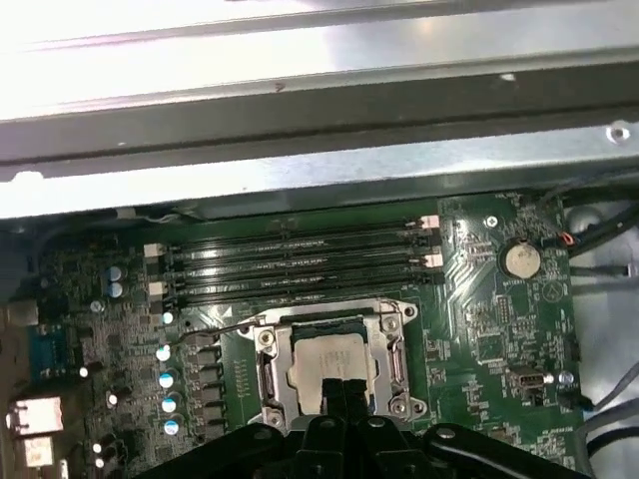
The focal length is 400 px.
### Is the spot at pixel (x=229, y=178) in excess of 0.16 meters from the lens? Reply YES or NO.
NO

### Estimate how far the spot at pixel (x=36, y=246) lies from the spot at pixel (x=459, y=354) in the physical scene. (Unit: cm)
22.7 centimeters

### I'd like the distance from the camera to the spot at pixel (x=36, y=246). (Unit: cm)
18.5 centimeters

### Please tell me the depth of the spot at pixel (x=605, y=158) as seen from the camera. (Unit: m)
0.078 meters

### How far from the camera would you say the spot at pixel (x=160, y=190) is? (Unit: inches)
3.0 inches

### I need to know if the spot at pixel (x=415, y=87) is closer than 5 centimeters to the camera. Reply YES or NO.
NO

